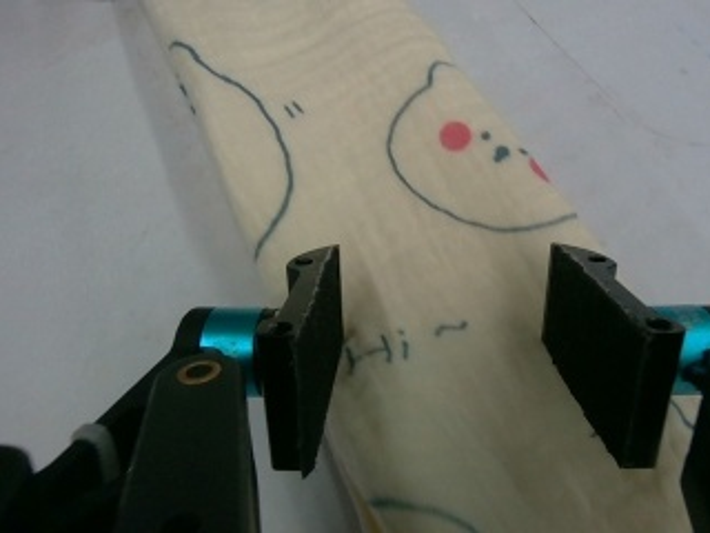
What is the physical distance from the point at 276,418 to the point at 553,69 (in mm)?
130

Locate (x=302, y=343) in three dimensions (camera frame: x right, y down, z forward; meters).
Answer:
(-0.007, 0.011, 0.070)

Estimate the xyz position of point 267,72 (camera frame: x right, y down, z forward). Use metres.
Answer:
(-0.025, -0.056, 0.142)

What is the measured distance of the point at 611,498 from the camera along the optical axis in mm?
77

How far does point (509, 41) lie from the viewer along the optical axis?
14.9cm

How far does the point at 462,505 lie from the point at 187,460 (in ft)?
0.16

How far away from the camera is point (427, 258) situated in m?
0.10

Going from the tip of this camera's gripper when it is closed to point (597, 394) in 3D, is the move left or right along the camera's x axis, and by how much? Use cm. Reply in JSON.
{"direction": "right", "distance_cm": 2.0}

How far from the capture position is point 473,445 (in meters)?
0.08

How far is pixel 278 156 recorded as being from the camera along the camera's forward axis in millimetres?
122

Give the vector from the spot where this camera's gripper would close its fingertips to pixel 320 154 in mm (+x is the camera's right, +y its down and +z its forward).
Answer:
(-26, -34, 7)

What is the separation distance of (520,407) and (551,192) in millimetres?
47

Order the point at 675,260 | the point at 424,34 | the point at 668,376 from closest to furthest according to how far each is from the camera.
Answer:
the point at 668,376
the point at 675,260
the point at 424,34

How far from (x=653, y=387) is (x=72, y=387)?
12.7cm

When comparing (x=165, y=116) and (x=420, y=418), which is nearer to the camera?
(x=420, y=418)

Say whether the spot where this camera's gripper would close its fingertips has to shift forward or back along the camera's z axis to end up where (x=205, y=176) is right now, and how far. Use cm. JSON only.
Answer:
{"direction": "forward", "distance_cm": 3.3}

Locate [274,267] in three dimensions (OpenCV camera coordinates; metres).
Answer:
(-0.018, 0.000, 0.108)

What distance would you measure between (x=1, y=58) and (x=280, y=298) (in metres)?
0.15

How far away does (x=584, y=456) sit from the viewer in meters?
0.08

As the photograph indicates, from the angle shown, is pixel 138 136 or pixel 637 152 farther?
pixel 138 136

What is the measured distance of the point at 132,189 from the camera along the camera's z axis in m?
0.15

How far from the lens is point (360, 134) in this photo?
120mm

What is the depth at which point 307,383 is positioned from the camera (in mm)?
72

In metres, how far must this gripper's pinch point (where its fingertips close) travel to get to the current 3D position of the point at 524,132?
0.06

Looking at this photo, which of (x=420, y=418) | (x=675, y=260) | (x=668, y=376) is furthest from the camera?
(x=675, y=260)

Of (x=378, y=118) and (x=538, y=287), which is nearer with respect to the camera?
(x=538, y=287)
